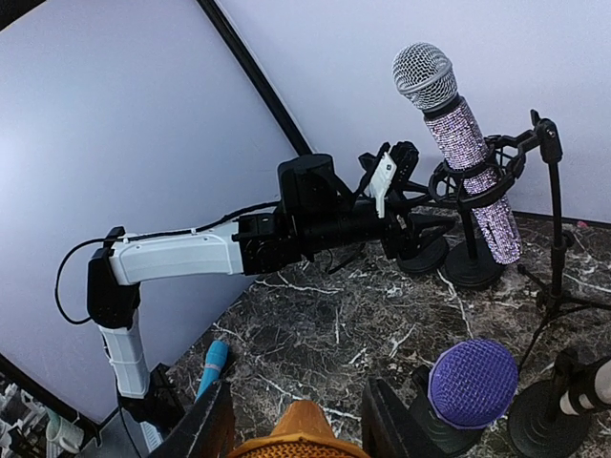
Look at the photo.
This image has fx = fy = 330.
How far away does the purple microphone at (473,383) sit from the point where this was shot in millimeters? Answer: 123 millimetres.
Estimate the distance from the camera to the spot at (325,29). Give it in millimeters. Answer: 592 millimetres.
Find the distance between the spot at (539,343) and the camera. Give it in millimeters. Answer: 354 millimetres.
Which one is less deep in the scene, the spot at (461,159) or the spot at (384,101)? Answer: The spot at (461,159).
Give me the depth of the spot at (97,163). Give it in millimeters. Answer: 653 millimetres.
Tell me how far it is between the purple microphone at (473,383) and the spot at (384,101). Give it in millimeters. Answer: 626 millimetres.
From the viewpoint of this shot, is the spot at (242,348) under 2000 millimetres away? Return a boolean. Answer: True
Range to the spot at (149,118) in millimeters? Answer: 711 millimetres.
